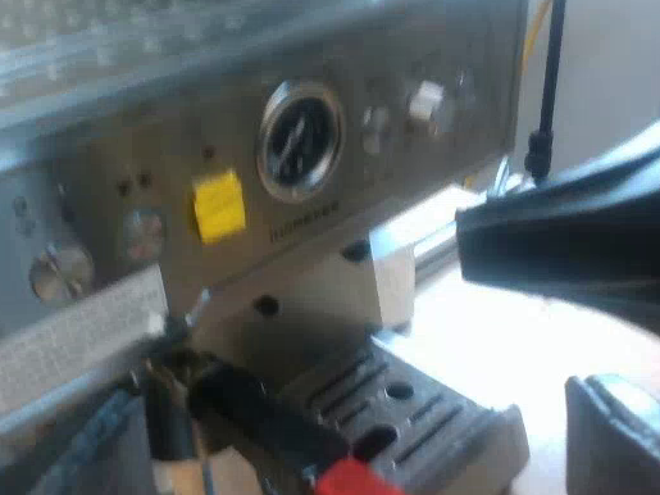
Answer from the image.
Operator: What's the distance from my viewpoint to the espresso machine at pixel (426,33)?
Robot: 336mm
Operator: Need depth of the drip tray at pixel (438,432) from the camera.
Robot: 479mm
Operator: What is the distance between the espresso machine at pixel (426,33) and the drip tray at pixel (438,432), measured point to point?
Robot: 252mm
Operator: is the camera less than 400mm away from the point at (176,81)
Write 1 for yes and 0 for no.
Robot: 1
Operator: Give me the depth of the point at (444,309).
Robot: 685mm
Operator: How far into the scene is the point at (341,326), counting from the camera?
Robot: 544mm
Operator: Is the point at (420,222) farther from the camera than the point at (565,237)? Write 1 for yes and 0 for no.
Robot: 1
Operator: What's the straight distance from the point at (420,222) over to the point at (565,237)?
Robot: 541mm
